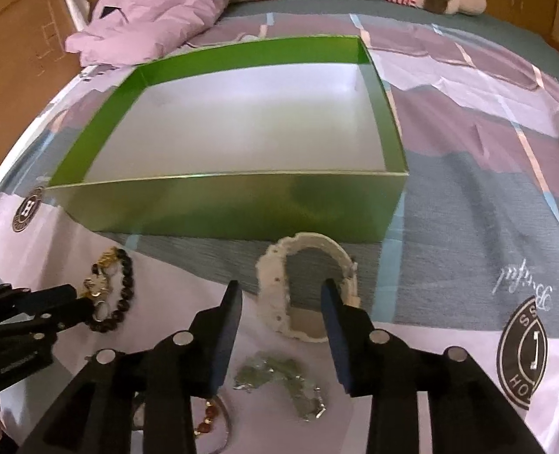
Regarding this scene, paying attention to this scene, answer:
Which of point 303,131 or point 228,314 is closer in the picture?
point 228,314

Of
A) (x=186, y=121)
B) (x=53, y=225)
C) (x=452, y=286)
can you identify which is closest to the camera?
(x=452, y=286)

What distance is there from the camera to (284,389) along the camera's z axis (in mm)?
141

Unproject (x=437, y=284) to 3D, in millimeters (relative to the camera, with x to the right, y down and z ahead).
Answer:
(109, 41, 159)

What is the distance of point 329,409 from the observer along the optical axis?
0.130m

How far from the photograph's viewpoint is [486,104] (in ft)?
0.830

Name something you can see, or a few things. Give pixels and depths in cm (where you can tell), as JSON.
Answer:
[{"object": "pale green stone-chip bracelet", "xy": [283, 377]}, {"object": "white chunky wristwatch", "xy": [308, 285], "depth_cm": 17.5}]

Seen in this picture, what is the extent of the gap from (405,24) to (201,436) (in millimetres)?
709

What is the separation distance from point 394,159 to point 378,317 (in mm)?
99

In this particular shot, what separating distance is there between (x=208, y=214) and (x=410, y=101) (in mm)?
252

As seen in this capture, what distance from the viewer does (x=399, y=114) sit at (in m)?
0.248

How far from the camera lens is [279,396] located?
0.455ft

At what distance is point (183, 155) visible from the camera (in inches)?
10.19

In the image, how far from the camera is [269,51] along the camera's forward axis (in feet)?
0.817

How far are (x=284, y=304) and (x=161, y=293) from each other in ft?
0.326

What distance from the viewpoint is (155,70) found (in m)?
0.271

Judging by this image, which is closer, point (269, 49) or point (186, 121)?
point (269, 49)

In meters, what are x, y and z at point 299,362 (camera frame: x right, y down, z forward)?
(0.012, 0.083, 0.149)
